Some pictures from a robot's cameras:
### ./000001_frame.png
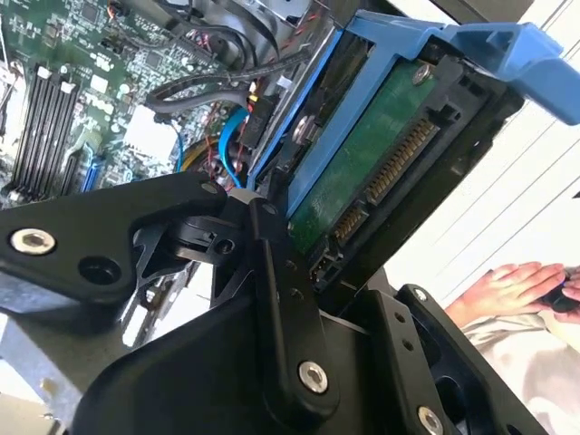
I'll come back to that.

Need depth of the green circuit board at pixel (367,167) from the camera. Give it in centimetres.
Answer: 10.2
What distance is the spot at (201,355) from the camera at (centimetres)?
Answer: 6.7
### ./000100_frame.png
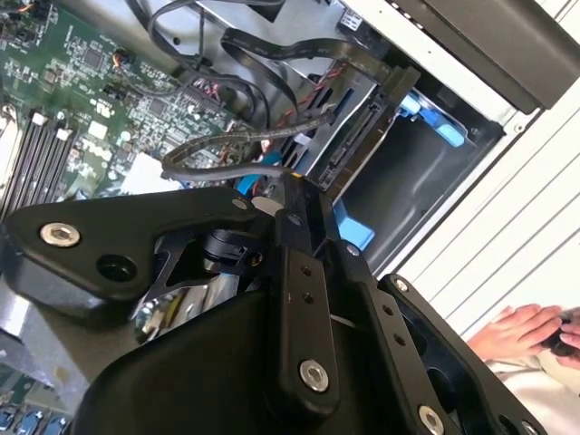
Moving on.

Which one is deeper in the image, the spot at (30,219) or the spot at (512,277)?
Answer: spot at (512,277)
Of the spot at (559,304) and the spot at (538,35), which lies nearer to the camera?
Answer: spot at (538,35)
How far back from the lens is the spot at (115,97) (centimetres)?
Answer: 29.6
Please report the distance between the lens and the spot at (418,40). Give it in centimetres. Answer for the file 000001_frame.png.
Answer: 9.7
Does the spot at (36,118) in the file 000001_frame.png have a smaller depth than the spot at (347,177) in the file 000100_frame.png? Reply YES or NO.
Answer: NO
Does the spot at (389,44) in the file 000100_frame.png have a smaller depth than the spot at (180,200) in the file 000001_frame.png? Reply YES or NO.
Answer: NO
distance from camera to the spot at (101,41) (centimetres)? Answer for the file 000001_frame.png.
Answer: 31.2
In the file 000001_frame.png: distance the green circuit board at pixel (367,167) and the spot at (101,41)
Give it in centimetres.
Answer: 31.3
